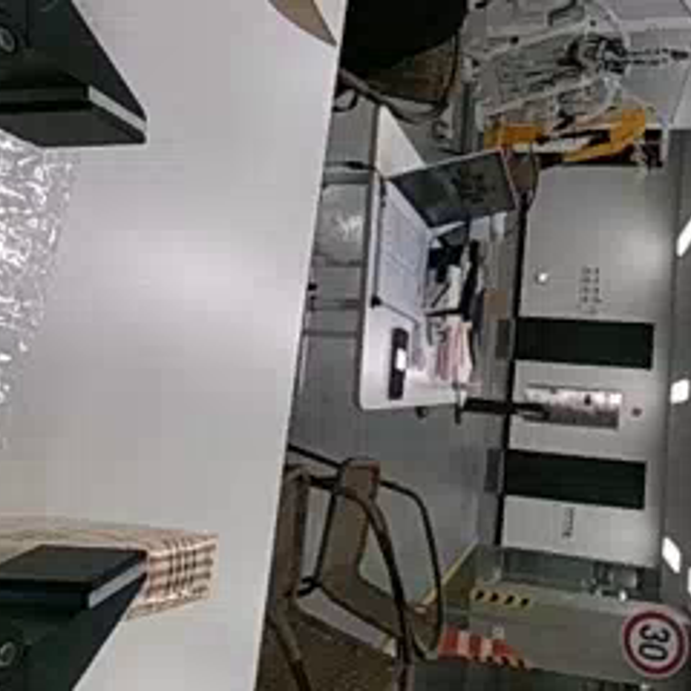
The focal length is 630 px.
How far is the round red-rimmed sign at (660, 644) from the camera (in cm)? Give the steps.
Actual size ≈ 45.0 cm
Edge pixels: (623, 644), (689, 644)
Size in pixels = 689 - 623 = 66 px
Distance from the camera = focal length × actual size / size in pixels = 630 × 45.0 / 66 = 429.5 cm
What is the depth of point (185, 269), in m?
0.458
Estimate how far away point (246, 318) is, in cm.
54.2
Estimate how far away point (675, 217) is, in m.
9.698
